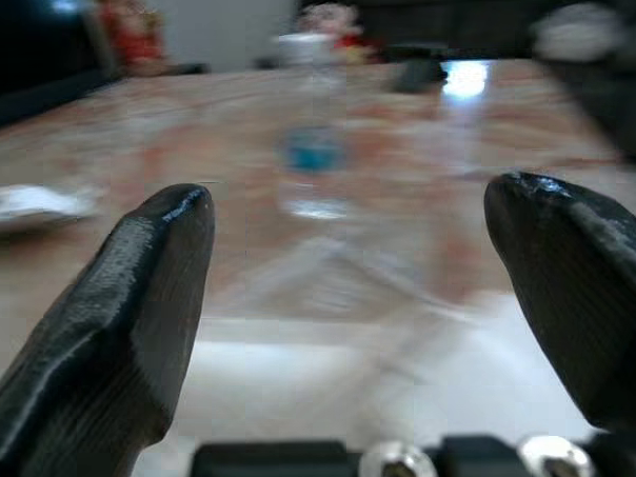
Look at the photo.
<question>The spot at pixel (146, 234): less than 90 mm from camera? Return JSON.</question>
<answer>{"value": true}</answer>
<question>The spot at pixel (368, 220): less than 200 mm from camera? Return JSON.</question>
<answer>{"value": false}</answer>
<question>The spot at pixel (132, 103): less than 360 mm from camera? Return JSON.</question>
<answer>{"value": false}</answer>
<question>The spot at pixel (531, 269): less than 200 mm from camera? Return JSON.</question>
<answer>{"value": true}</answer>
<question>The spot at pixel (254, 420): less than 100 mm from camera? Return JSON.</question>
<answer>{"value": false}</answer>
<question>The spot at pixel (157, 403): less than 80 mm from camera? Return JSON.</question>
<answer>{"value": true}</answer>
